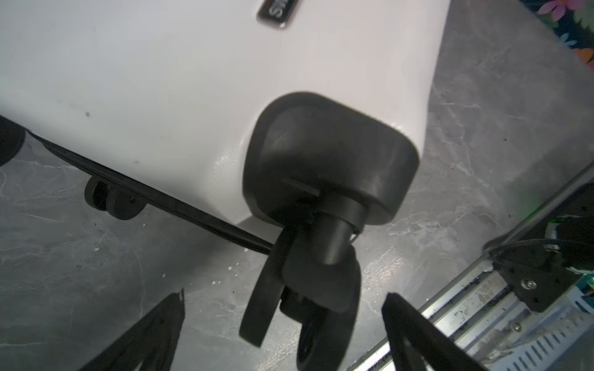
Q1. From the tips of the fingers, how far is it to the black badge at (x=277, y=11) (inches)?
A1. 4.9 inches

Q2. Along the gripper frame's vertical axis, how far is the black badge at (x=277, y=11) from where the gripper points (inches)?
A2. 4.4 inches up

